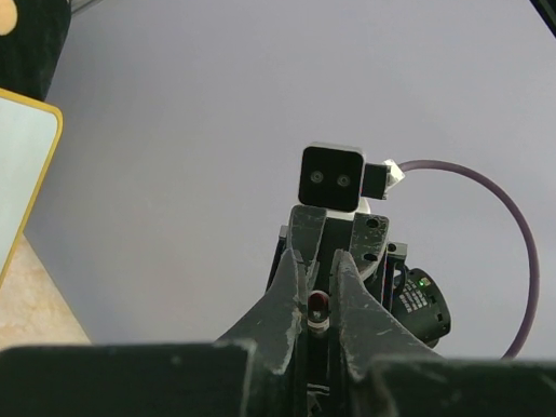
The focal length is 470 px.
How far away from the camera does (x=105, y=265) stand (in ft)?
2.71

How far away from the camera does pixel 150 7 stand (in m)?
0.83

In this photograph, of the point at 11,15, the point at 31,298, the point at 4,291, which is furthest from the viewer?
the point at 31,298

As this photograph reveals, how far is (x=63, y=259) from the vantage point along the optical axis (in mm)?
829

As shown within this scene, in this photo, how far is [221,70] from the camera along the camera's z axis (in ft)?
2.69

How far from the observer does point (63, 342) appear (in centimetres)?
68.9

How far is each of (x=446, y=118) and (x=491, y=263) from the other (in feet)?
0.87

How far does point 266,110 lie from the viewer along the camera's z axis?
2.671ft

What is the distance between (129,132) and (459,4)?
62.4 cm

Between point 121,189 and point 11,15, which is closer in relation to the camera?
point 11,15

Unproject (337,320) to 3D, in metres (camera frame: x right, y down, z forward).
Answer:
(0.012, 0.021, 0.089)

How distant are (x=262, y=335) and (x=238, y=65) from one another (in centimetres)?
78.9

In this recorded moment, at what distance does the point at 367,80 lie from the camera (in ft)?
2.64

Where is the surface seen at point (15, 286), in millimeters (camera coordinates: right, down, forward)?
(-355, 106, 666)

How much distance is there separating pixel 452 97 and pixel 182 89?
0.47m

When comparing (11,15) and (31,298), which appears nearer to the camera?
(11,15)

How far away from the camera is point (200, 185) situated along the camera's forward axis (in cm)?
81.8

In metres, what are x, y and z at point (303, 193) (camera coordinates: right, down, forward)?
(0.018, -0.010, 0.319)

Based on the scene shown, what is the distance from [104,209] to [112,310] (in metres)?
0.17

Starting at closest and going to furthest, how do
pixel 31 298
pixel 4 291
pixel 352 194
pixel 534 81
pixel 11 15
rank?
1. pixel 352 194
2. pixel 11 15
3. pixel 4 291
4. pixel 31 298
5. pixel 534 81

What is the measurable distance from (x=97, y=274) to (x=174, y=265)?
0.431 feet

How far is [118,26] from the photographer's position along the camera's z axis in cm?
83.2
